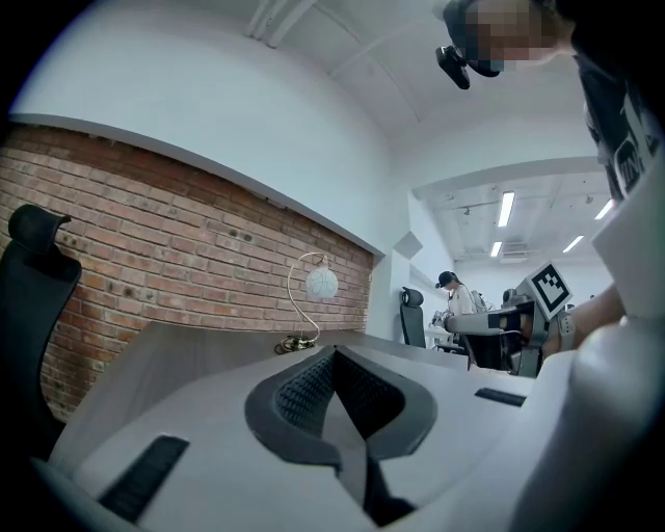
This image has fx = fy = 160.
Input: which is deeper point <451, 262> or point <269, 188>
Tell me briefly.
Output: Looking at point <451, 262> and point <269, 188>, the one further back is point <451, 262>.
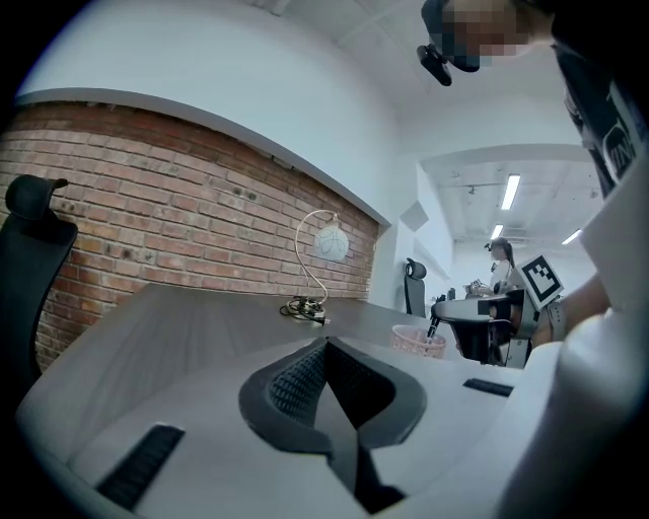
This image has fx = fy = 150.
Input: which is deeper point <296, 323> or point <214, 293>
Tell me briefly.
Output: Looking at point <296, 323> and point <214, 293>, the one further back is point <214, 293>.
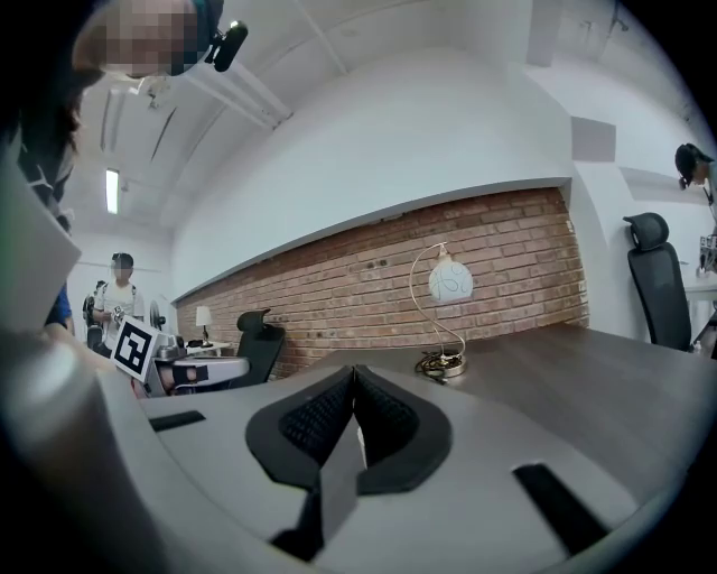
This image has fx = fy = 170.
Input: which is deeper point <271, 211> or point <226, 351>
Tell me briefly.
Output: Looking at point <271, 211> and point <226, 351>, the one further back is point <226, 351>.
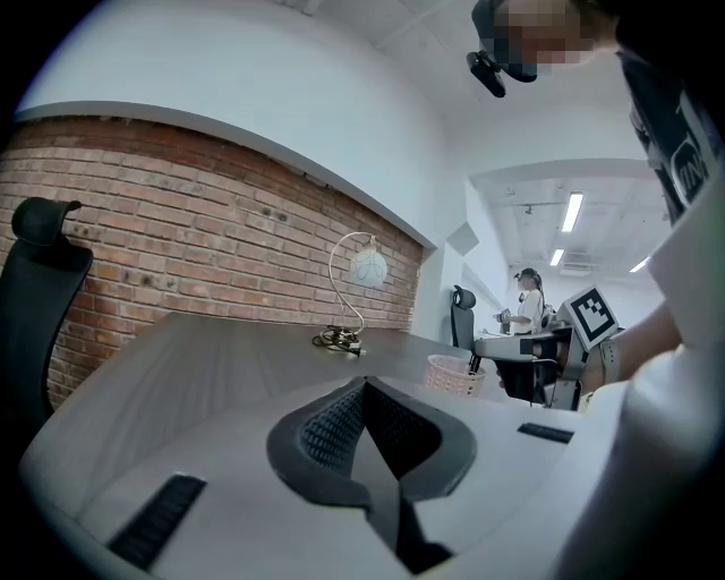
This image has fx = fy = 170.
Input: which is deeper point <487, 287> or point <442, 279>
Tell me briefly.
Output: Looking at point <487, 287> and point <442, 279>, the one further back is point <487, 287>.
